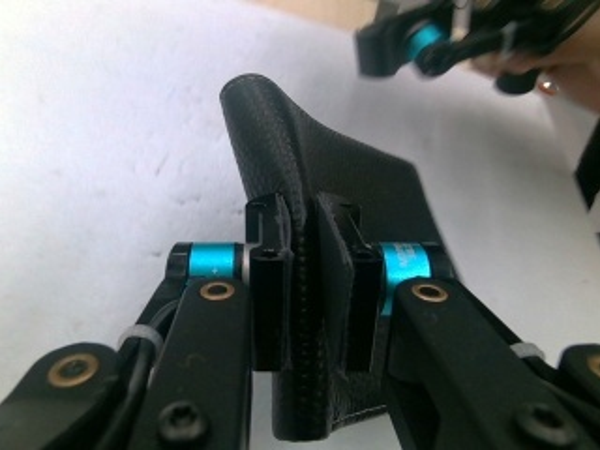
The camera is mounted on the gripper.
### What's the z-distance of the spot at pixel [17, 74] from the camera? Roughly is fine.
Close to 19 cm.

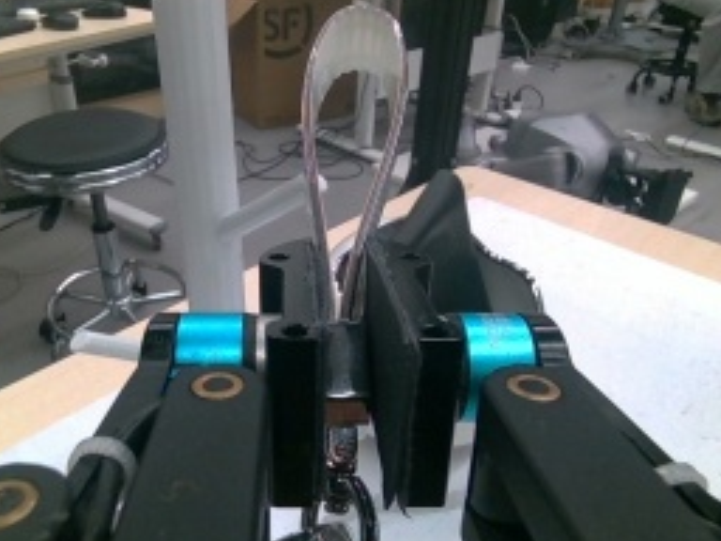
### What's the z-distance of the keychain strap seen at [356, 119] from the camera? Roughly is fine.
Close to 245 cm.

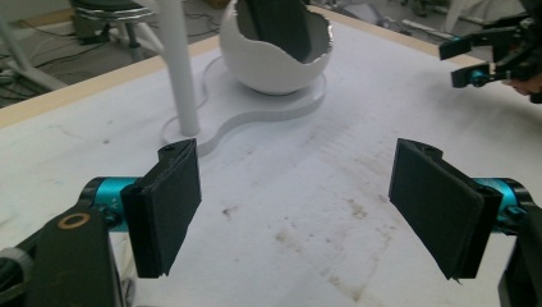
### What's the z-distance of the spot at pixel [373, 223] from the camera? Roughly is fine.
Close to 24 cm.

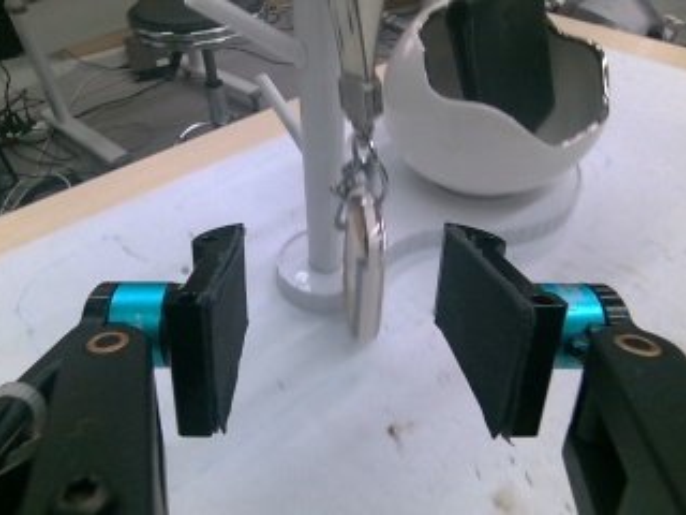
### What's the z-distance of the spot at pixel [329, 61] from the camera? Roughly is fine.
Close to 19 cm.

